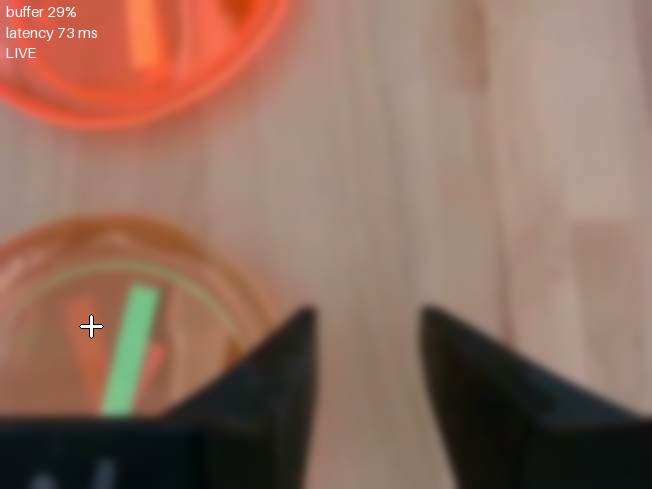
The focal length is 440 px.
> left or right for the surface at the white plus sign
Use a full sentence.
Relative to the gripper, the surface at the white plus sign is on the left.
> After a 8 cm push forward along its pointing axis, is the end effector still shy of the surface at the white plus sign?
no
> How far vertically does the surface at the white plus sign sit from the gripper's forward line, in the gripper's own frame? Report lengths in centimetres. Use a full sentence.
To bring the jaws onto the surface at the white plus sign vertically in the wrist view, the gripper should travel 3.2 cm down.
